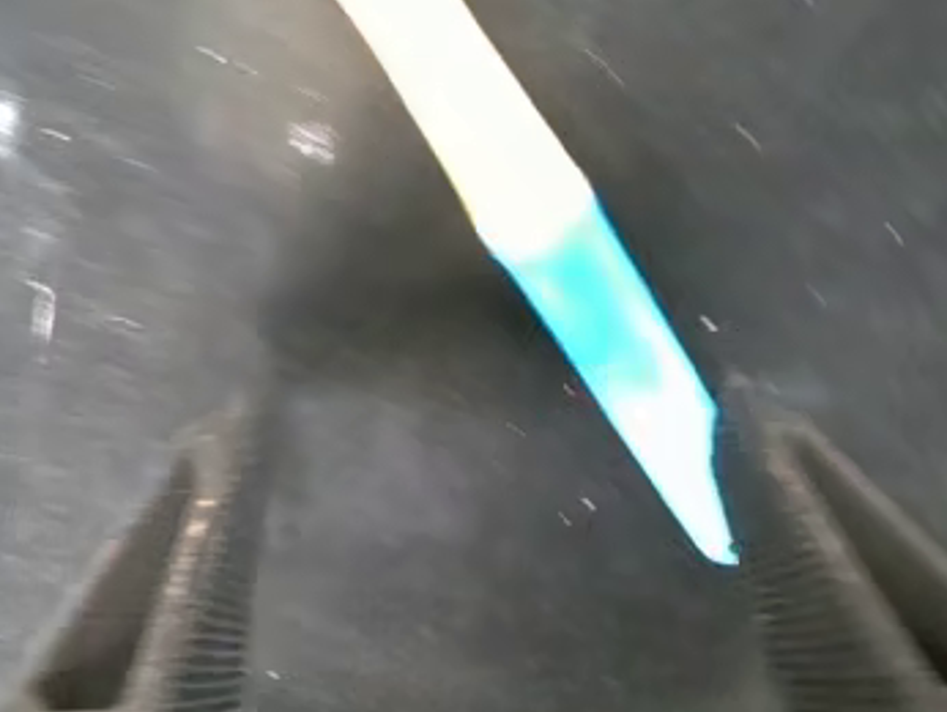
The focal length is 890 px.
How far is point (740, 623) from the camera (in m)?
0.16
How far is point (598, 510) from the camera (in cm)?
14.6
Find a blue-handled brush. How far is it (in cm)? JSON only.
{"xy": [521, 184], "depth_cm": 11.8}
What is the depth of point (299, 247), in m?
0.12
